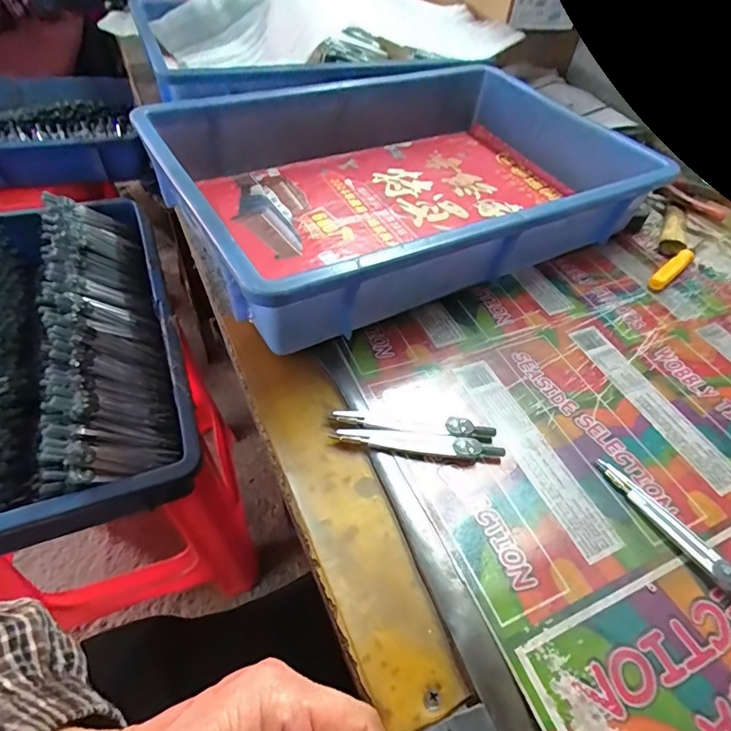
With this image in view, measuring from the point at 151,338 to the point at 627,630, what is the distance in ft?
1.61

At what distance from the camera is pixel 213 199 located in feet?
1.48

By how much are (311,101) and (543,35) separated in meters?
0.41

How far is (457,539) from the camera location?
0.27 meters

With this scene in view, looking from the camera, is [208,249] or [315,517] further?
[208,249]

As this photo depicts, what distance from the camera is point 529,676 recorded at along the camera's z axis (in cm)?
22.6

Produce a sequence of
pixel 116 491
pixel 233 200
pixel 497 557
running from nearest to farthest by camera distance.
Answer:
1. pixel 497 557
2. pixel 116 491
3. pixel 233 200

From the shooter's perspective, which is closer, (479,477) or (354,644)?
(354,644)

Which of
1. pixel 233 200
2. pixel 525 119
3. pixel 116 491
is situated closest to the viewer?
pixel 116 491

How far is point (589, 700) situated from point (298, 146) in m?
0.56

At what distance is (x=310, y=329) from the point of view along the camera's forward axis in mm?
328

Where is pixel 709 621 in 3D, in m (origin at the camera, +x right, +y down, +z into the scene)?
(0.187, 0.139, 0.254)

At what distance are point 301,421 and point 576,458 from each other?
7.35 inches

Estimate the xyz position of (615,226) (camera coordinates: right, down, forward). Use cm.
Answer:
(24.7, -13.7, 46.0)

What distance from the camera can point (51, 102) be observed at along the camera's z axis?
0.77 m

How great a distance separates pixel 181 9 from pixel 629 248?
644 mm

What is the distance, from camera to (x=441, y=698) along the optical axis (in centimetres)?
22.0

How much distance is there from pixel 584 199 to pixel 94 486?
0.46 meters

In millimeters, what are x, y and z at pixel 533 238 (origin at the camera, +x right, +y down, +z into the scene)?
(140, -106, 389)

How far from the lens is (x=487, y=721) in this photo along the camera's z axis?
0.21 m

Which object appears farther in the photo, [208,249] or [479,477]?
[208,249]

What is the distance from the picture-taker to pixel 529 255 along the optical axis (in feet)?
1.37

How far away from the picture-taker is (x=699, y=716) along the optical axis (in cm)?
22.5
